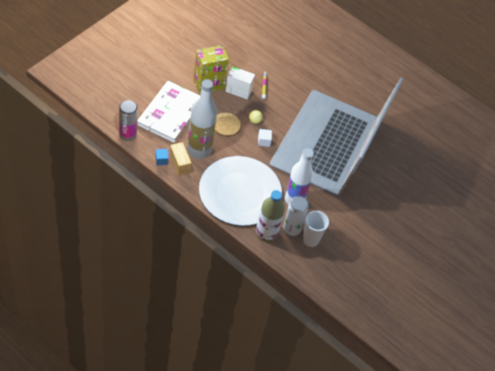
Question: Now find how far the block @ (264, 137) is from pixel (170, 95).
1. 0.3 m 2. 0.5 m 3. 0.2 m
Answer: 1

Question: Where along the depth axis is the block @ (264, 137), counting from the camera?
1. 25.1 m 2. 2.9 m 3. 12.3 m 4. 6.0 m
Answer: 2

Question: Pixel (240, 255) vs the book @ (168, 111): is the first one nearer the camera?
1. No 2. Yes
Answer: 1

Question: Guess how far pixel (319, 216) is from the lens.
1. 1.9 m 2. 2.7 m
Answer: 2

